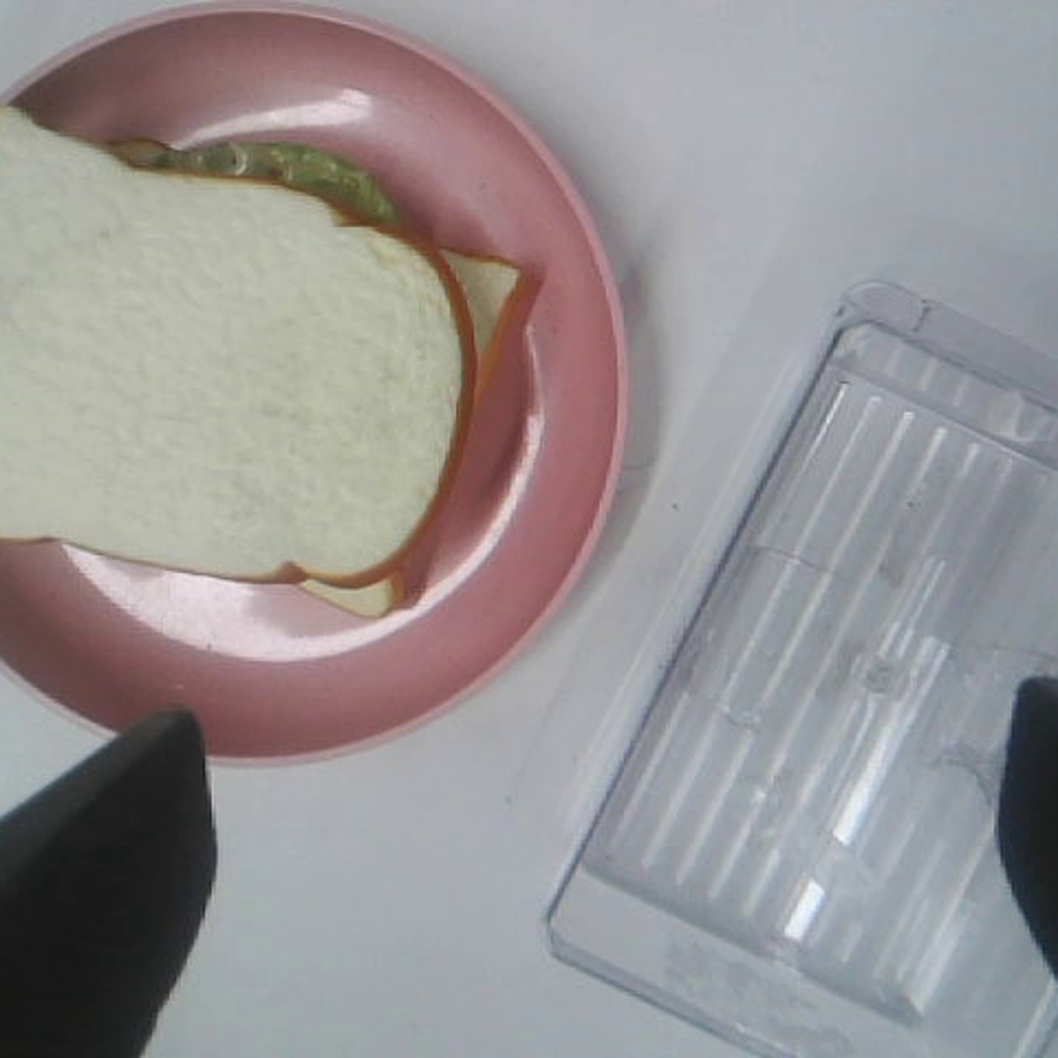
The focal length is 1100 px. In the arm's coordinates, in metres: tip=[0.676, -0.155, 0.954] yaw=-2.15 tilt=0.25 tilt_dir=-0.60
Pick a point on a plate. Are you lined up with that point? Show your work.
Plate: at (547, 554)
Going straight down, the gripper lands at: (571, 525)
Offset right in the image: about -0.006 m
Offset up in the image: about -0.009 m
Image right, in the arm's axes = (cos(yaw), sin(yaw)) = (cos(-2.15), sin(-2.15)) = (-0.547, -0.837)
Image up, in the arm's axes = (-sin(yaw), cos(yaw)) = (0.837, -0.547)
Move = offset right * image right + offset up * image up = -0.006 * (-0.547, -0.837) + (-0.009) * (0.837, -0.547) = (-0.004, 0.010) m
Goal = tip + move = (0.676, -0.155) + (-0.004, 0.010) = (0.672, -0.145) m
Length of the move = sqrt((-0.004)^2 + 0.010^2) = 0.011 m
Lined up (within 0.02 m)? 0.011 < 0.02, so yes
